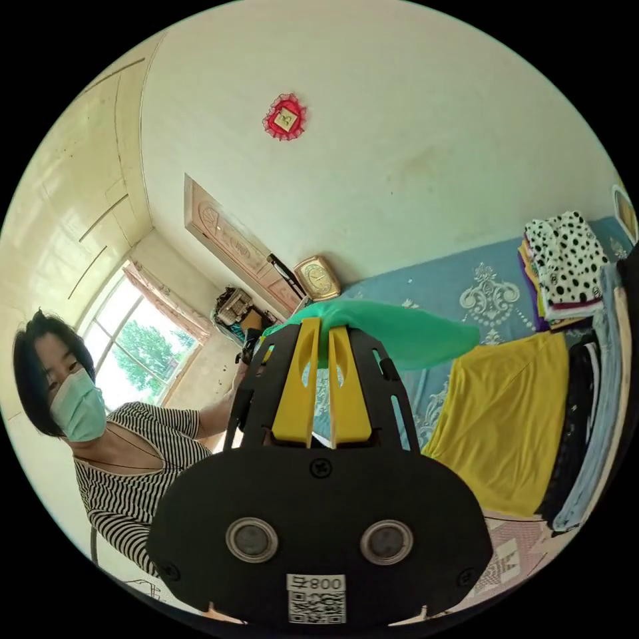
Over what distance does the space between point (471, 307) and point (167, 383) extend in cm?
468.9

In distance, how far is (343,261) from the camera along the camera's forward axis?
1.495 m

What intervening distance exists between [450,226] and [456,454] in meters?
1.092

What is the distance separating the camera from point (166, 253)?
298.5 centimetres

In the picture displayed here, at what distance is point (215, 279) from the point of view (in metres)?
3.329

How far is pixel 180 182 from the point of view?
1473 millimetres

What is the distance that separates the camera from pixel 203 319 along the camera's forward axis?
341.5cm

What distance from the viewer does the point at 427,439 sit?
484 millimetres

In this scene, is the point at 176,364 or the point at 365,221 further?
the point at 176,364

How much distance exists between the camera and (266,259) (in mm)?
2000

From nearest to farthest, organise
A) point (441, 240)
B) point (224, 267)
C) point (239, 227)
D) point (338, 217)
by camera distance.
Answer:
point (441, 240) → point (338, 217) → point (239, 227) → point (224, 267)

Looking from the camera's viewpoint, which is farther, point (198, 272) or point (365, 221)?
point (198, 272)

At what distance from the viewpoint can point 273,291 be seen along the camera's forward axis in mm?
2864

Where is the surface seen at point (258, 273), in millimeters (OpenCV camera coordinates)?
(-900, -764, 2617)

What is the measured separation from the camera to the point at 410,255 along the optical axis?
1123 millimetres

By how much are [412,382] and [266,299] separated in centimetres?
278.1

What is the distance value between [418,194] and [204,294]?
13.188ft

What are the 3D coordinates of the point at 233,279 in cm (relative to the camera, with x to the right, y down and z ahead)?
(-148.0, -78.3, 295.2)

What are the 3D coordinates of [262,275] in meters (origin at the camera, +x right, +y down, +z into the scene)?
(-0.841, -0.725, 2.633)

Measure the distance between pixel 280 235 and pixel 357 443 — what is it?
1814 millimetres

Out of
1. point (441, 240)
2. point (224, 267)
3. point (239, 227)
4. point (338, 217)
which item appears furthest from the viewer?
point (224, 267)

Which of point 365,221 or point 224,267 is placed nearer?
point 365,221

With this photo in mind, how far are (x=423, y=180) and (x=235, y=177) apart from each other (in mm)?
1452
